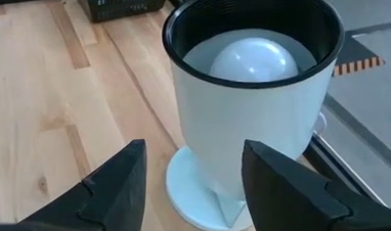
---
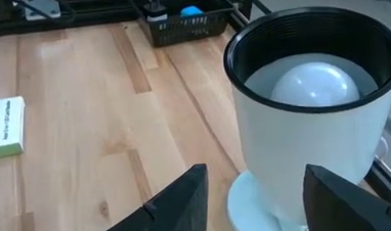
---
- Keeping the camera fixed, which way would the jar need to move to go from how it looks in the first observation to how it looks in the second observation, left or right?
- right
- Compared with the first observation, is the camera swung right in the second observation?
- no
